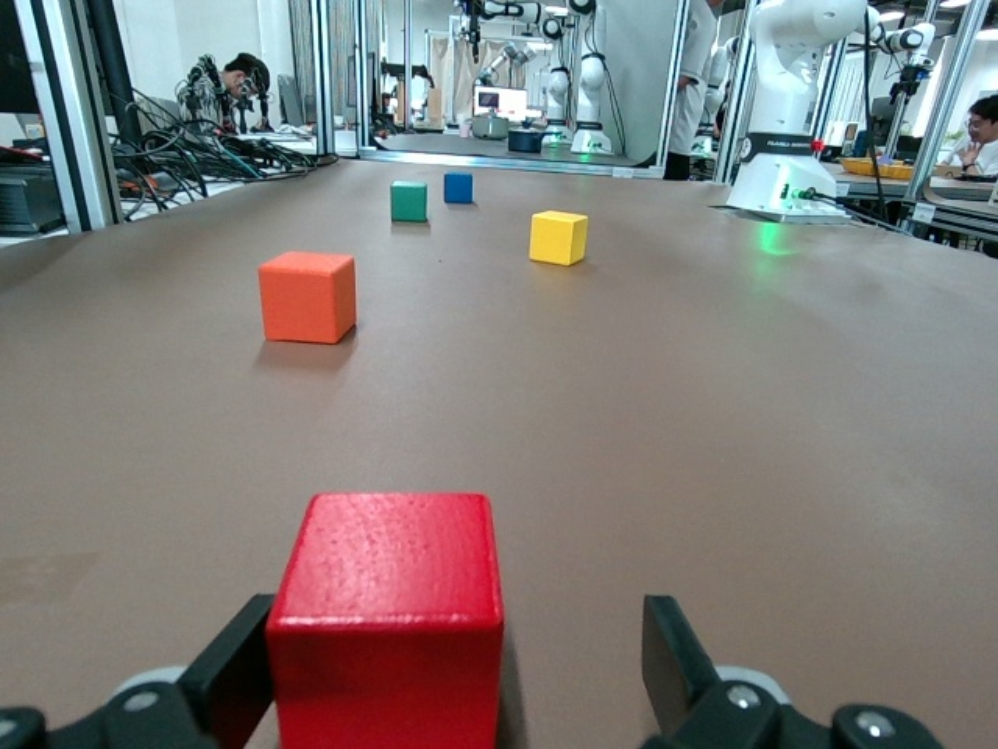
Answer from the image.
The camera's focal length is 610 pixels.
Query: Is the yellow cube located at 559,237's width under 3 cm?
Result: no
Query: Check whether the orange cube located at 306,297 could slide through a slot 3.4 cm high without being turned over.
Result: no
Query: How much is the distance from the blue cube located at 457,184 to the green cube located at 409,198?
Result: about 23.7 cm
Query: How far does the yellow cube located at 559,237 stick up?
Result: about 4.9 cm
